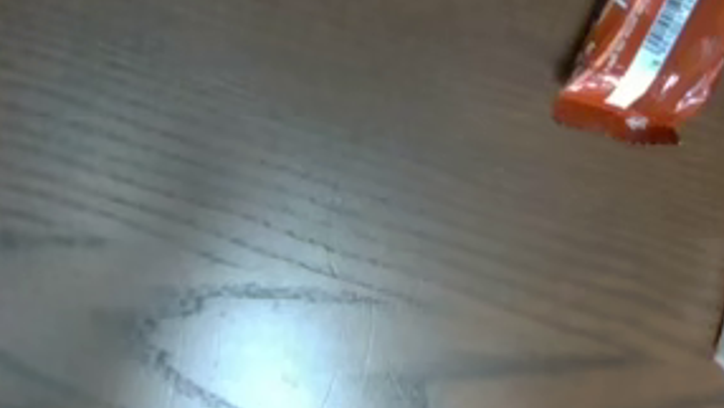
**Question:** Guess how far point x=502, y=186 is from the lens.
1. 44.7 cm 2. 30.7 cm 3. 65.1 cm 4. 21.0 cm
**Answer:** 2. 30.7 cm

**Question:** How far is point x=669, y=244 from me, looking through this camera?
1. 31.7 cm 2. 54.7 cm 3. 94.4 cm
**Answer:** 1. 31.7 cm

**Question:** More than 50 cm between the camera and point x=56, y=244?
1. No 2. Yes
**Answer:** 1. No

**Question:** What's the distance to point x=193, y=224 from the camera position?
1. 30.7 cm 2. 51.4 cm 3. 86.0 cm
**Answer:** 1. 30.7 cm

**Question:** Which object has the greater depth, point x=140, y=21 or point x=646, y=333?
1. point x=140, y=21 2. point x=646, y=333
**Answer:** 2. point x=646, y=333

